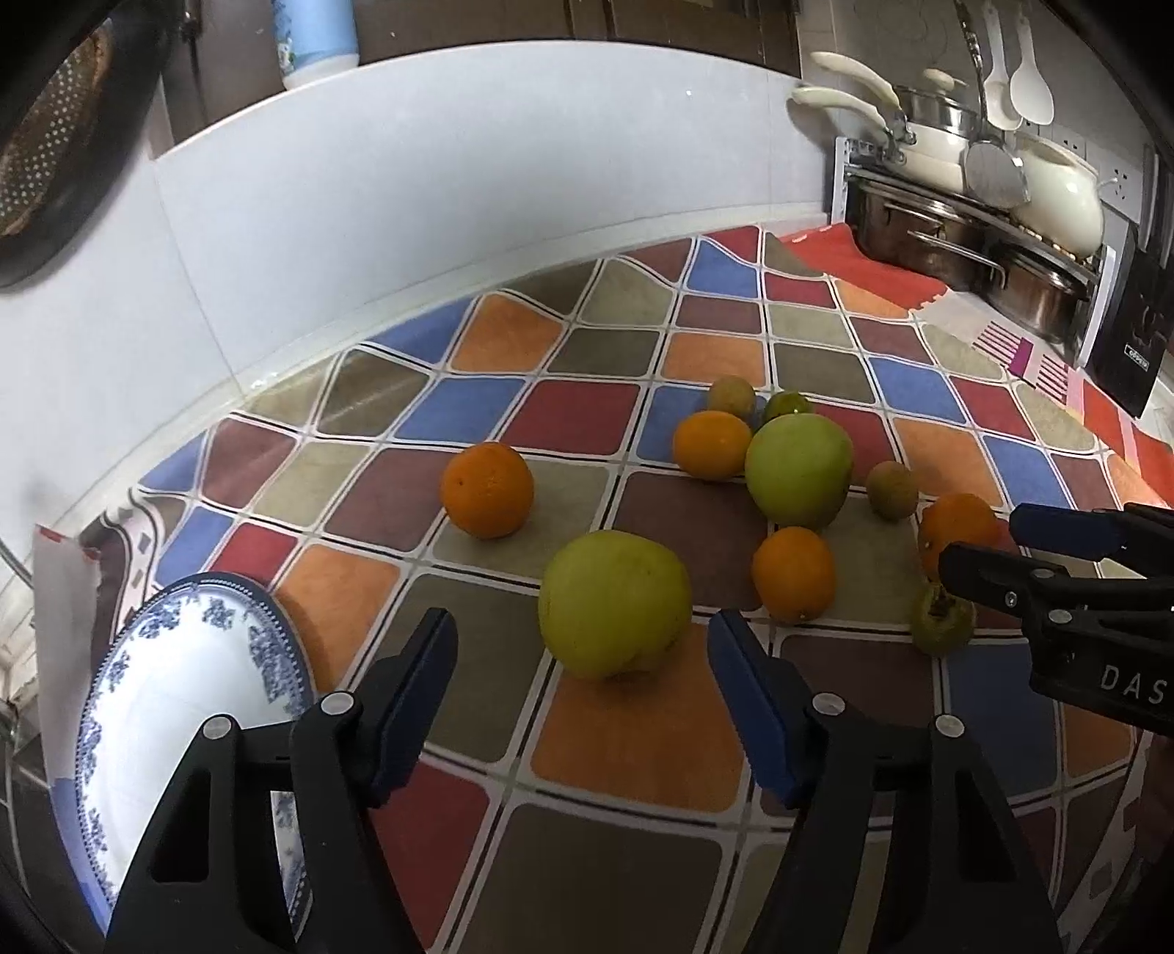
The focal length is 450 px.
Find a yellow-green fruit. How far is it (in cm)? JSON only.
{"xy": [613, 597], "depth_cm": 12.4}
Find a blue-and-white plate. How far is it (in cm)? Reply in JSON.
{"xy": [210, 643], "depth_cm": 16.1}
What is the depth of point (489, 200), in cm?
28.7
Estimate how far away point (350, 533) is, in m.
0.210
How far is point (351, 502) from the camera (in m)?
0.227
